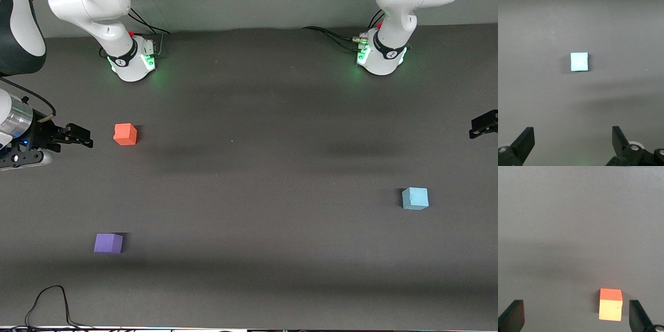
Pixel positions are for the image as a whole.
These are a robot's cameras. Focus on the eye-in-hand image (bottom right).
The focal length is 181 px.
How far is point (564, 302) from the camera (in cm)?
55.7
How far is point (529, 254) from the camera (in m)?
0.531
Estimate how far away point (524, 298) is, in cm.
56.9
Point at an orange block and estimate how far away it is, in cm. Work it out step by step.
Position in the image: (611, 304)
Edge pixels: (610, 320), (612, 289)
Apparent size = sqrt((612 - 610)^2 + (320 - 289)^2) = 31 px
Real size: about 8.5 cm
Distance = focal length * real size / apparent size = 181 * 8.5 / 31 = 49.6 cm
